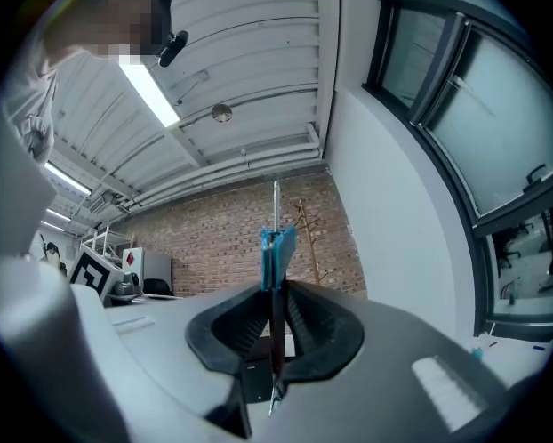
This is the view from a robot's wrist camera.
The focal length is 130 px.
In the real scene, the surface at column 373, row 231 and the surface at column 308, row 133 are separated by 157.0cm, point to point.
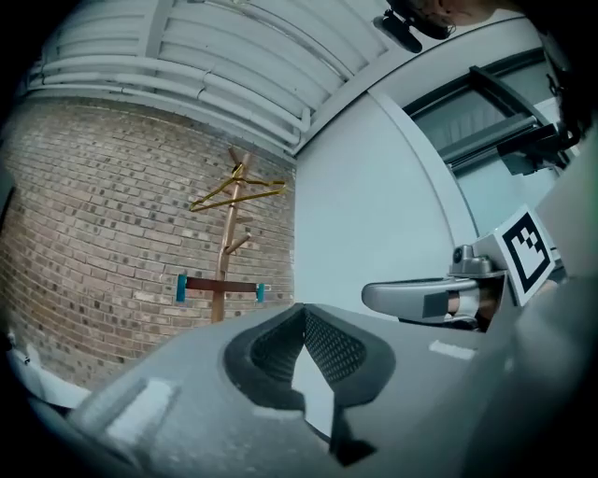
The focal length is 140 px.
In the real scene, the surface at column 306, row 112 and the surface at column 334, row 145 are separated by 53.0cm, point to point.
